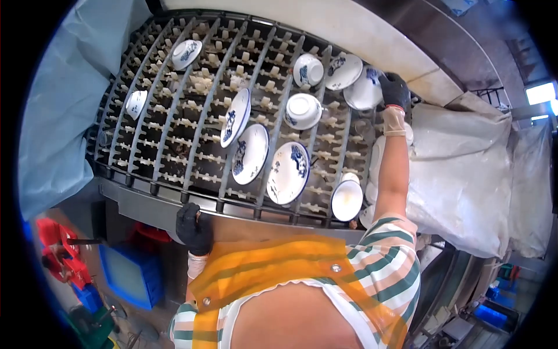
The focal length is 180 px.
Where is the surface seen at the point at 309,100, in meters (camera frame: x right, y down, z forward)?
(0.049, -0.195, 0.455)

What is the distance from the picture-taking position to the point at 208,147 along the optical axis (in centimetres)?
82.1

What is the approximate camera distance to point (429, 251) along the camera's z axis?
1558mm

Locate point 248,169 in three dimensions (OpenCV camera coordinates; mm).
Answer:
(-102, -8, 419)

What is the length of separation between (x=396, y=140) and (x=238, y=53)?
1.740 ft

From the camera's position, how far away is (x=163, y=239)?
2.994 ft

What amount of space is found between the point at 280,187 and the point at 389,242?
293mm

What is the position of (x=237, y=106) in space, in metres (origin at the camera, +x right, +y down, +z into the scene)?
(-0.145, -0.176, 0.438)

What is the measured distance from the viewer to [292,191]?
0.41 m

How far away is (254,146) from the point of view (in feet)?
1.40

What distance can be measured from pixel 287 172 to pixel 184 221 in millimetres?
273

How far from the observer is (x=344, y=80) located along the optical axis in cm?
48.0

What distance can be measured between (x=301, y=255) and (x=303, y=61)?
19.10 inches

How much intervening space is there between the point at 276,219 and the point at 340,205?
7.25 inches

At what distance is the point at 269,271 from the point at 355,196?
34.4cm

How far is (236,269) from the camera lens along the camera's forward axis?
0.744ft

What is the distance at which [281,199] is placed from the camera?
424 millimetres

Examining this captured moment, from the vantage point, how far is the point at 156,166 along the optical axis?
0.38m
